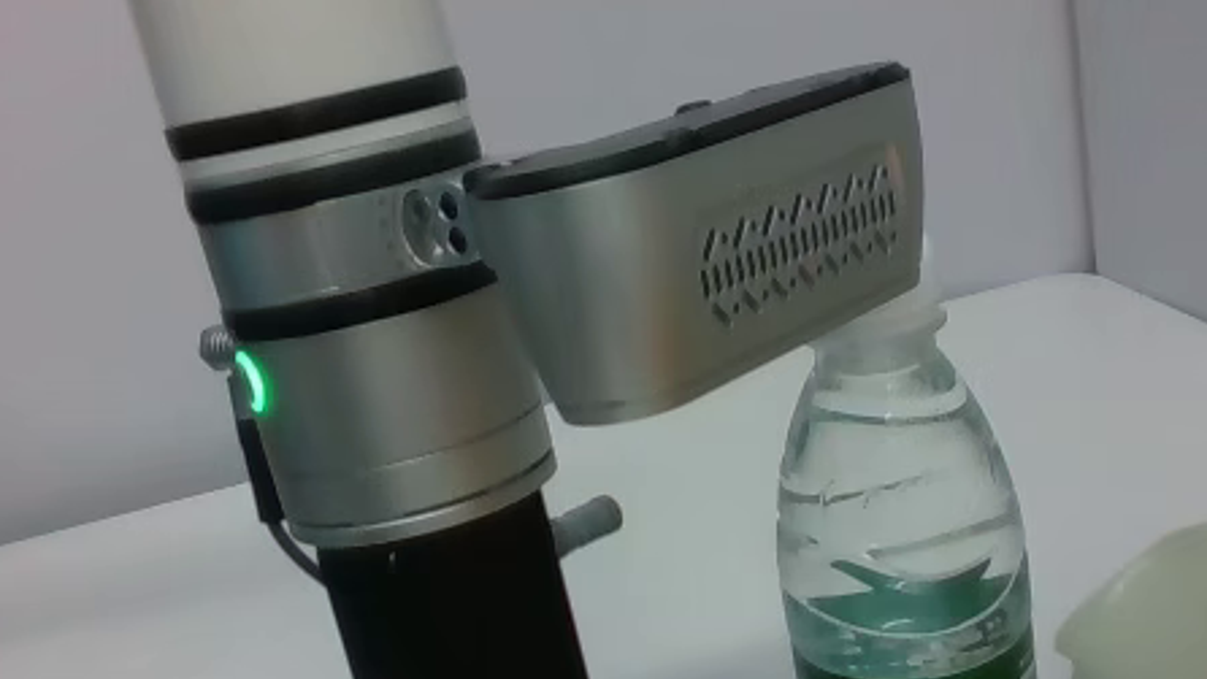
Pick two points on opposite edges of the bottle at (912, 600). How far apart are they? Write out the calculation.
Physical span: about 5.7 cm
Edges: (789, 618), (1030, 584)
Span in the image = sqrt((1030 - 789)^2 + (618 - 584)^2) = 243 px
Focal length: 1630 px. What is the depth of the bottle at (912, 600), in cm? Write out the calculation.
Depth = focal length * physical span / span in the image = 1630 * 5.7 / 243 = 38.2 cm
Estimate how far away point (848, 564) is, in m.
0.38
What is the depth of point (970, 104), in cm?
83.2
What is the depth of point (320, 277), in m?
0.29
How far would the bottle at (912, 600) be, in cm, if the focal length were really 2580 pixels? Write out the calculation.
Depth = focal length * physical span / span in the image = 2580 * 5.7 / 243 = 60.5 cm
